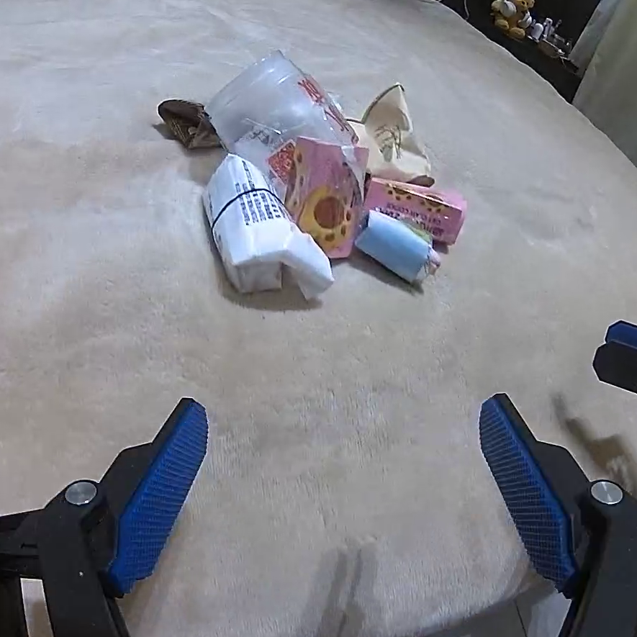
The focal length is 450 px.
In the camera's view, which way would the blue-white packet at (395, 244) need to slide to line up with the brown wrapper at (186, 122): right or left?
=> Left.
If you counted objects on each side of the photo's vertical midline, which side's count, left or right, would include the pink box at (417, 208)?
=> Right.
If y coordinates were measured upward from the bottom edge of the photo, which of the brown wrapper at (186, 122) or the blue-white packet at (395, 244) would have the smaller y?
=> The blue-white packet.
To push the brown wrapper at (186, 122) off the farther of the photo's left and right edges, which side of it do I poke, left or right?
=> Left.
From the camera's view, which side of the blue-white packet at (395, 244) should I push, left or right, to slide it away from the white wrapper at (258, 229)?
=> Left.
